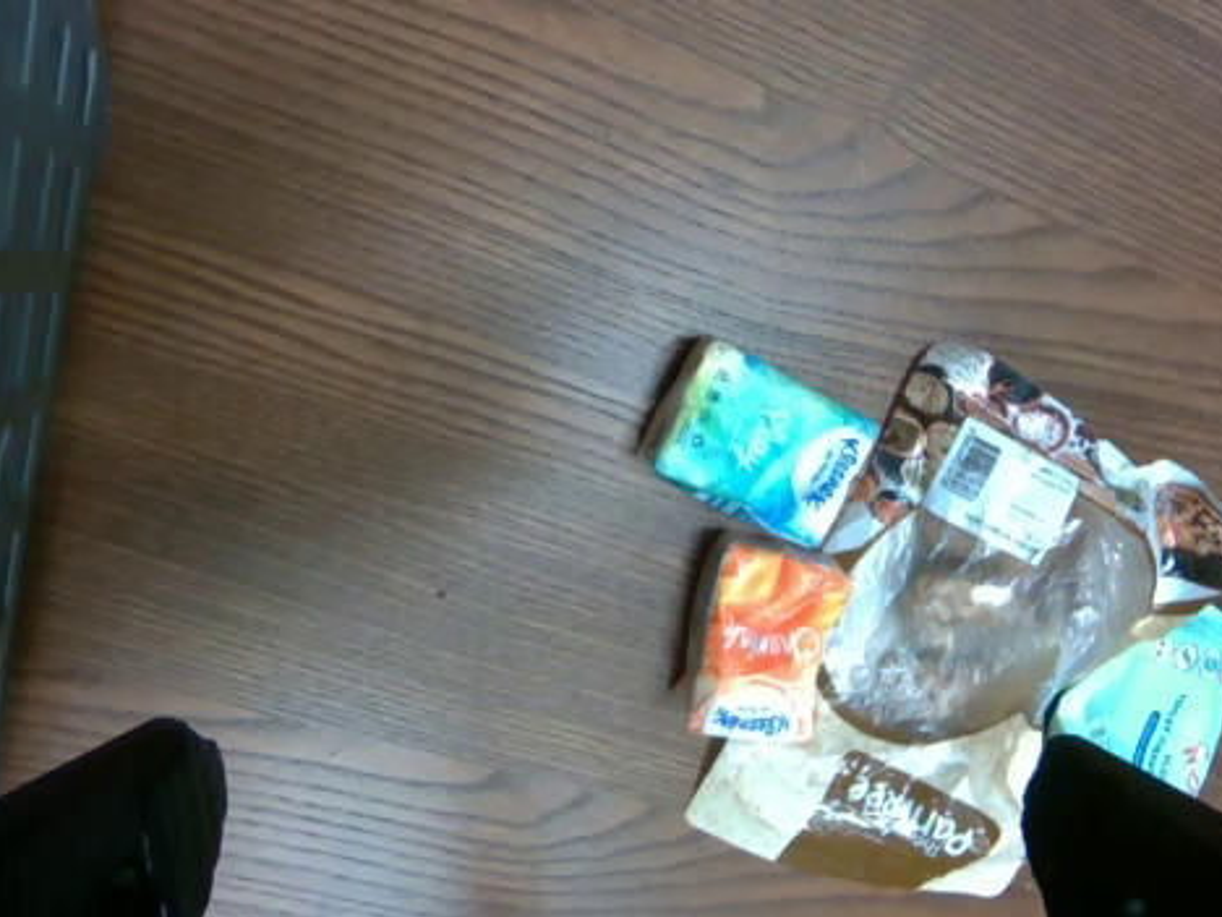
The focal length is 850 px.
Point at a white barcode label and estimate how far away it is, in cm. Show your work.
Location: (1006, 492)
Opposite edges: (946, 461), (1061, 523)
Apparent size = sqrt((1061 - 946)**2 + (523 - 461)**2) = 131 px
Actual size ~ 4.8 cm
Depth = focal length * actual size / apparent size = 850 * 4.8 / 131 = 31.1 cm
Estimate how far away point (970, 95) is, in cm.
32.6
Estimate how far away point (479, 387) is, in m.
0.314
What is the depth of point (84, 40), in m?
0.243
